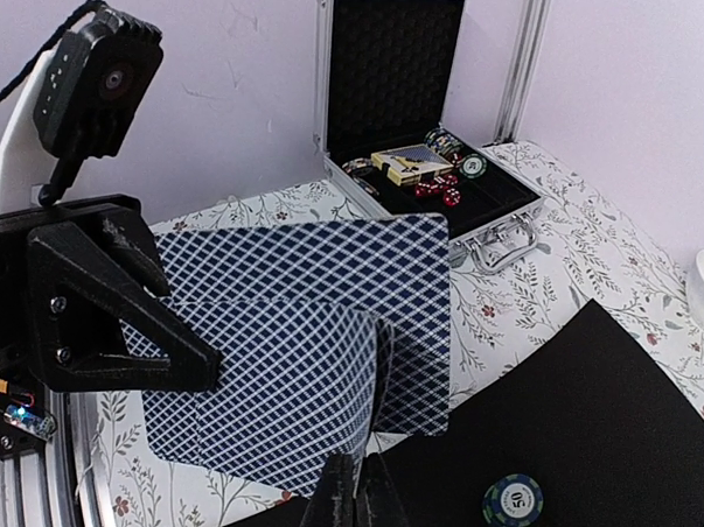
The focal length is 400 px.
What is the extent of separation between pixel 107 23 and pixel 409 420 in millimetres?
153

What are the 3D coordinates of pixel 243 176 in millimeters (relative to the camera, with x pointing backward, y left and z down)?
(-528, 150, -120)

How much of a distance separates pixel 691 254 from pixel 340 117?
1.699ft

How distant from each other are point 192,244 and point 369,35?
39.6cm

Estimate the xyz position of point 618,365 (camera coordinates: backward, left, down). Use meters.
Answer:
(-0.305, -0.249, 0.095)

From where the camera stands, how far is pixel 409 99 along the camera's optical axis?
20.00 inches

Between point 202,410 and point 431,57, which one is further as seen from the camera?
point 431,57

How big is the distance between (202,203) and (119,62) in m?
0.44

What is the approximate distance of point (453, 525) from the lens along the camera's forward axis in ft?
0.76

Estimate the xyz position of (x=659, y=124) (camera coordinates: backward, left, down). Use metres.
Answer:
(-0.406, -0.418, -0.190)

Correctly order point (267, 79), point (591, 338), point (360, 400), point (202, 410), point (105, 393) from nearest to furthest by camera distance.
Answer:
point (360, 400), point (202, 410), point (105, 393), point (591, 338), point (267, 79)

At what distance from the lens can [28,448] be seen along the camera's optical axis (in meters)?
0.23

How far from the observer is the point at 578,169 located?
1.858 feet

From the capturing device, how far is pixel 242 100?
1.491 feet

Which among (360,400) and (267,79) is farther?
(267,79)

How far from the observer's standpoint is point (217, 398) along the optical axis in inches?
4.73

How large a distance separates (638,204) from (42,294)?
2.146 ft

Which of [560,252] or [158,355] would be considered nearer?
[158,355]

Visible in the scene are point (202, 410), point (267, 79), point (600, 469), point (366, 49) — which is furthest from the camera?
point (267, 79)

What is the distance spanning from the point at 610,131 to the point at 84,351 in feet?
2.13

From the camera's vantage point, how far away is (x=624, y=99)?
0.44m

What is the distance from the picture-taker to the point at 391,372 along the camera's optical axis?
0.336 ft

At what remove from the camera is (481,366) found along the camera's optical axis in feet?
1.07
